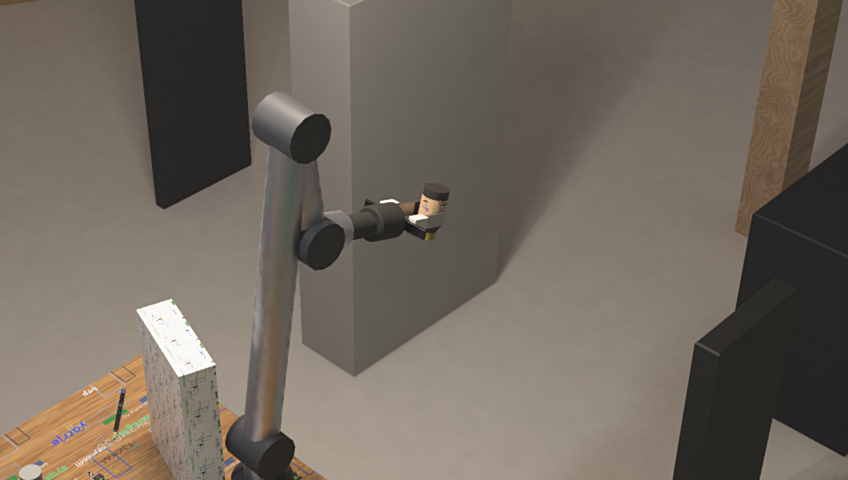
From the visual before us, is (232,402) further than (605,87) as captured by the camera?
No

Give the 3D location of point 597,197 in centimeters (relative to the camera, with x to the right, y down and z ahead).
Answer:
(52.0, -12.7, 434.8)

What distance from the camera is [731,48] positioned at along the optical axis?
5.136 m

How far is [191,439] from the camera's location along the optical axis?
7.495 feet

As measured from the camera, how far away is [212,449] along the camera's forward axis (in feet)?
7.608

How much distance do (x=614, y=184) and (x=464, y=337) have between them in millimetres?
879

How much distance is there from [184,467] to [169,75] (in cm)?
192.2

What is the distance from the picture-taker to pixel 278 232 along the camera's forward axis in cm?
212.4

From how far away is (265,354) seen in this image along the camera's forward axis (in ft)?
7.306

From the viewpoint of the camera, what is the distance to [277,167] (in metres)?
2.076

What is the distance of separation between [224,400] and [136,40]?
1.947 metres

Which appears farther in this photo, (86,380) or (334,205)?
(86,380)

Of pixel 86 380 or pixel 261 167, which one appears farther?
pixel 261 167

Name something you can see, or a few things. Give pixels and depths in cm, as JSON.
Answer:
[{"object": "bottle", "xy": [433, 203], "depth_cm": 238.0}]

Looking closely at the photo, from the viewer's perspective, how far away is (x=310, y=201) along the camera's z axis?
2.124 m

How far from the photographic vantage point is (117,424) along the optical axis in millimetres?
2516

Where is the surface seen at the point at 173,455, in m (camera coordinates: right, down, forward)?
(-0.412, 0.354, 2.385)

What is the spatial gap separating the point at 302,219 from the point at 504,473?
1.430 m
